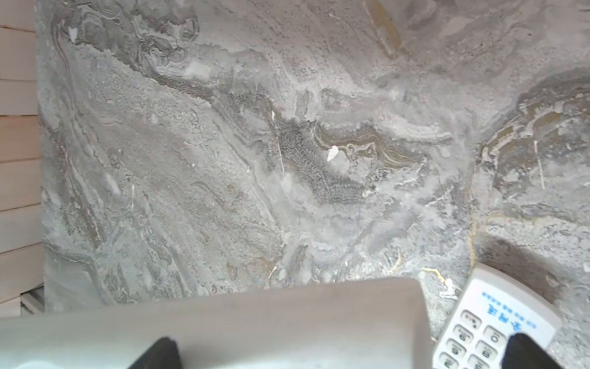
The point at [516, 241] or the point at [170, 4]: which one is nearer the camera?
Answer:
point at [516, 241]
For the log: distance between the point at [570, 188] and the point at [530, 159] (cm)?
Answer:
2.4
Find the depth of the point at [544, 338]. Answer in cm.
Answer:
18.8
